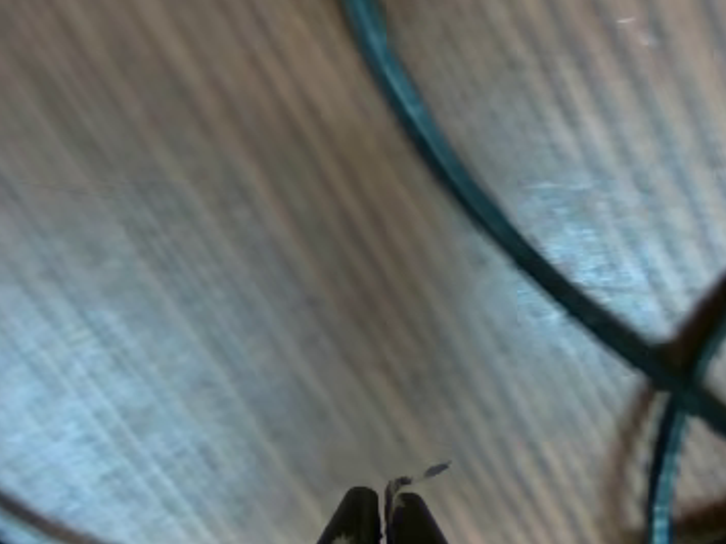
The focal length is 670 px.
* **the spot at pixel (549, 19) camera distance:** 10.4 centimeters
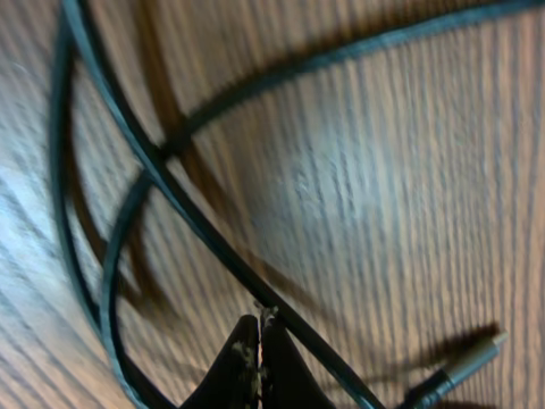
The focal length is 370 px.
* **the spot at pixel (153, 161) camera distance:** 9.0 centimeters
